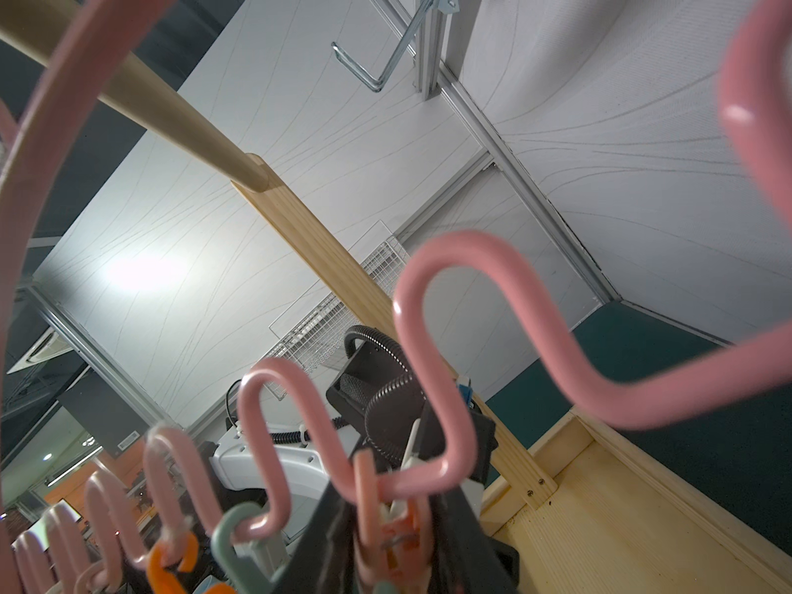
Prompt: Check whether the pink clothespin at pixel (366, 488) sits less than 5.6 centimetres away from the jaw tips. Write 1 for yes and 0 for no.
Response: 1

